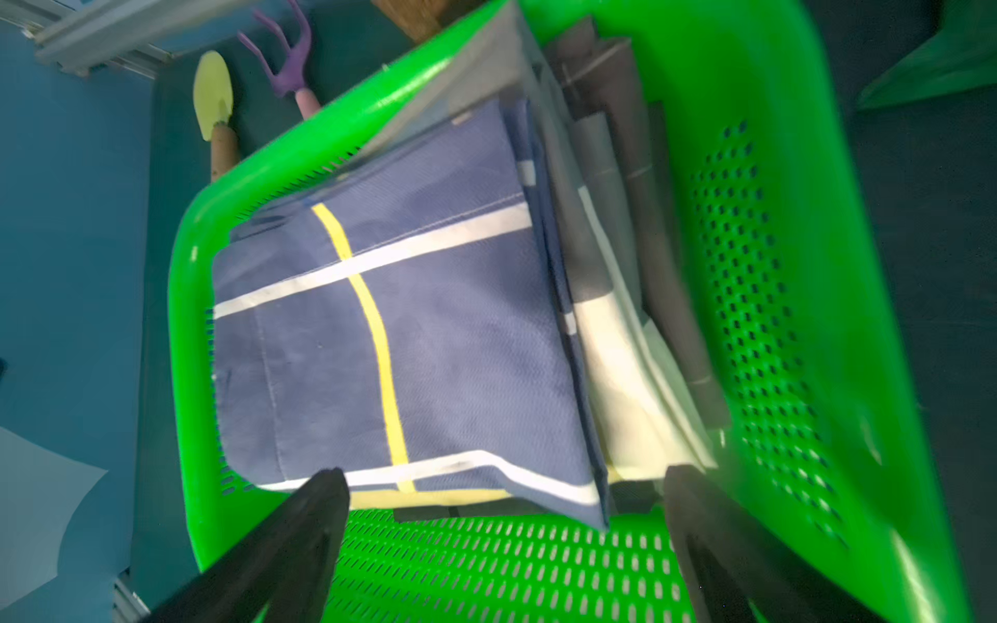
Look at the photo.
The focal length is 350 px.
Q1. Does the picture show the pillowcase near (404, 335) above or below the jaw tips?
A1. above

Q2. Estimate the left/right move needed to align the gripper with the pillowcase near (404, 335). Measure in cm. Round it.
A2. left 5 cm

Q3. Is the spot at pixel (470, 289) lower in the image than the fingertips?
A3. no

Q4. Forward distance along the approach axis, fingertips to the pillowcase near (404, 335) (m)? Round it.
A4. 0.08 m

